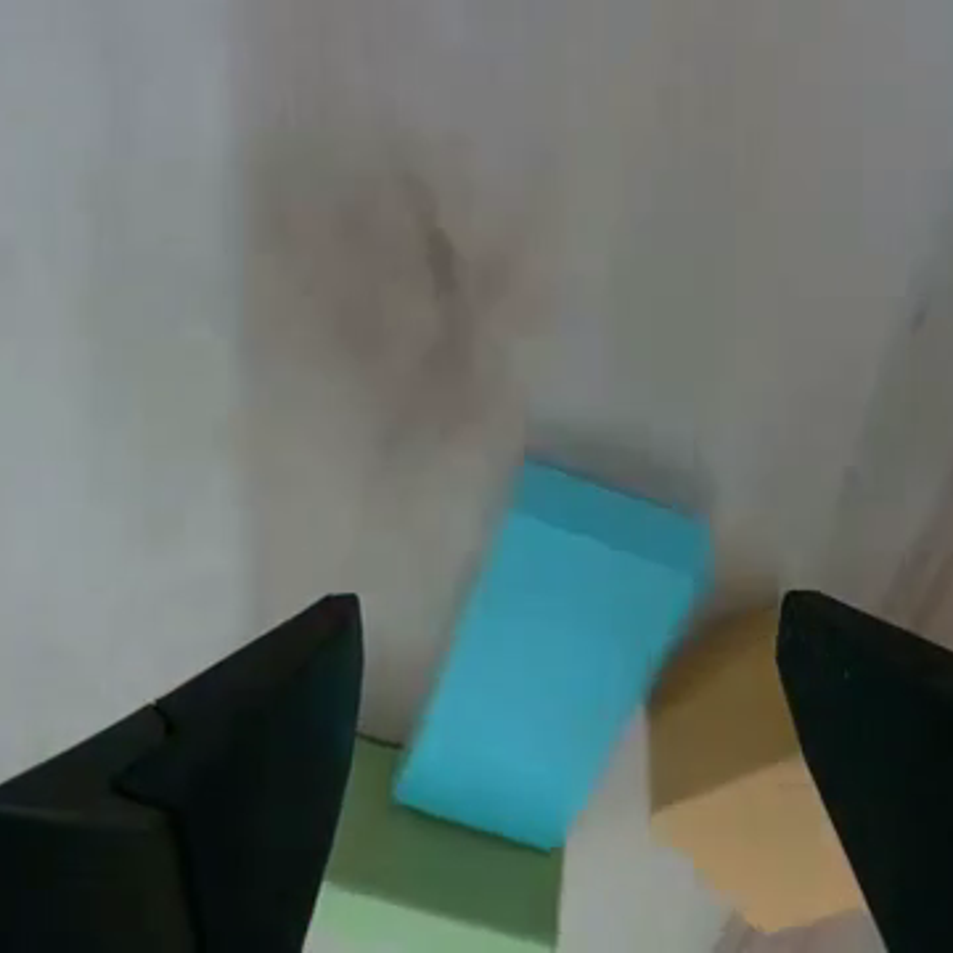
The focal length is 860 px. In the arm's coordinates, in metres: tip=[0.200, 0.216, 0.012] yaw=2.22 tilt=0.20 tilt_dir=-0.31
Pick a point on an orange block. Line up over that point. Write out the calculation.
Orange block: at (734, 798)
Spot straight below the gripper: (574, 599)
Gap right in the image: about 0.023 m
Gap up in the image: about -0.020 m
Image right, in the arm's axes = (cos(yaw), sin(yaw)) = (cos(2.22), sin(2.22)) = (-0.605, 0.797)
Image up, in the arm's axes = (-sin(yaw), cos(yaw)) = (-0.797, -0.605)
Move = gap right * image right + gap up * image up = 0.023 * (-0.605, 0.797) + (-0.020) * (-0.797, -0.605) = (0.002, 0.030) m
Goal = tip + move = (0.200, 0.216) + (0.002, 0.030) = (0.202, 0.246) m
Distance to move = sqrt(0.002^2 + 0.030^2) = 0.030 m
Lined up already (within 0.02 m)? 0.030 >= 0.02, so no
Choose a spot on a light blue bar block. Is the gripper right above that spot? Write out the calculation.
Light blue bar block: at (549, 649)
Spot straight below the gripper: (574, 599)
Gap right in the image: about -0.003 m
Gap up in the image: about -0.009 m
Image right, in the arm's axes = (cos(yaw), sin(yaw)) = (cos(2.22), sin(2.22)) = (-0.605, 0.797)
Image up, in the arm's axes = (-sin(yaw), cos(yaw)) = (-0.797, -0.605)
Move = gap right * image right + gap up * image up = -0.003 * (-0.605, 0.797) + (-0.009) * (-0.797, -0.605) = (0.009, 0.003) m
Goal = tip + move = (0.200, 0.216) + (0.009, 0.003) = (0.209, 0.219) m
Distance to move = sqrt(0.009^2 + 0.003^2) = 0.009 m
Lined up (within 0.02 m)? 0.009 < 0.02, so yes
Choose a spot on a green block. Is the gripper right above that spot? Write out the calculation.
Green block: at (432, 888)
Spot straight below the gripper: (574, 599)
Gap right in the image: about -0.019 m
Gap up in the image: about -0.050 m
Image right, in the arm's axes = (cos(yaw), sin(yaw)) = (cos(2.22), sin(2.22)) = (-0.605, 0.797)
Image up, in the arm's axes = (-sin(yaw), cos(yaw)) = (-0.797, -0.605)
Move = gap right * image right + gap up * image up = -0.019 * (-0.605, 0.797) + (-0.050) * (-0.797, -0.605) = (0.051, 0.015) m
Goal = tip + move = (0.200, 0.216) + (0.051, 0.015) = (0.251, 0.231) m
Distance to move = sqrt(0.051^2 + 0.015^2) = 0.053 m
Lined up (within 0.02 m)? 0.053 >= 0.02, so no
